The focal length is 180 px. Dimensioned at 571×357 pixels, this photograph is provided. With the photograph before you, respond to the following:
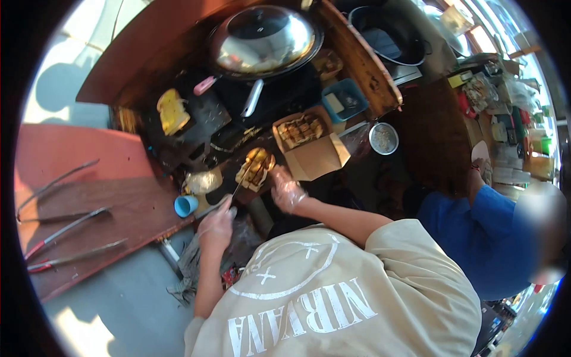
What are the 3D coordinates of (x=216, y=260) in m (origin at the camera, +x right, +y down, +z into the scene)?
(-0.189, 0.183, 0.386)

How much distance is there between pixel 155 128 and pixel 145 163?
0.132 meters

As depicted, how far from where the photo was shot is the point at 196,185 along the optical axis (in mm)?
591

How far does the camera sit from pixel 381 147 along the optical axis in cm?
58.0

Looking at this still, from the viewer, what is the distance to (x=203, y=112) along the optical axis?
1.589 ft

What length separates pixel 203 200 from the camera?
66.9 cm

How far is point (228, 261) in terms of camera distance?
69.7 cm

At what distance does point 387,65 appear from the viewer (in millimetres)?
575

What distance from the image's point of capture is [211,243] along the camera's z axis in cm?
38.6

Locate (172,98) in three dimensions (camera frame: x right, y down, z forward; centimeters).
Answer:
(-38.9, -27.2, 43.8)

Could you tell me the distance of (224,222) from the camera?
0.438m

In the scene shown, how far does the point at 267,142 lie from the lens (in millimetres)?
630

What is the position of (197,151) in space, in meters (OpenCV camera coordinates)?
(-0.294, -0.100, 0.488)

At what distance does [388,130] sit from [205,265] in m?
0.700

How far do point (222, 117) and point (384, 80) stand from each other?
1.518 ft

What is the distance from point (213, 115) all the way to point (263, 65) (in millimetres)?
211

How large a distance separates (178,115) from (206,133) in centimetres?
11.6
